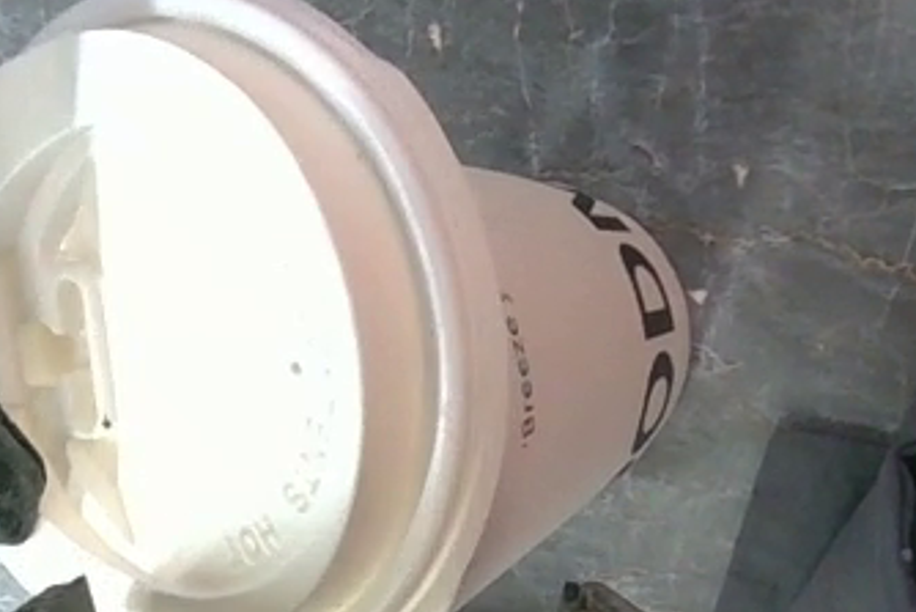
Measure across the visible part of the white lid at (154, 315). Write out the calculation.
Actual size ≈ 7.5 cm
Edge pixels: (5, 66), (316, 584)
Apparent size = √((316 - 5)² + (584 - 66)²) = 604 px
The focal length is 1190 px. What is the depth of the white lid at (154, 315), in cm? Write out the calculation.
Distance = focal length · actual size / apparent size = 1190 · 7.5 / 604 = 14.8 cm
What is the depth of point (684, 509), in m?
0.24
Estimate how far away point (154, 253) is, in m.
0.14
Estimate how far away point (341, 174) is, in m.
0.13
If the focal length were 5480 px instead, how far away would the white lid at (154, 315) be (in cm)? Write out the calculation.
Distance = focal length · actual size / apparent size = 5480 · 7.5 / 604 = 68.0 cm
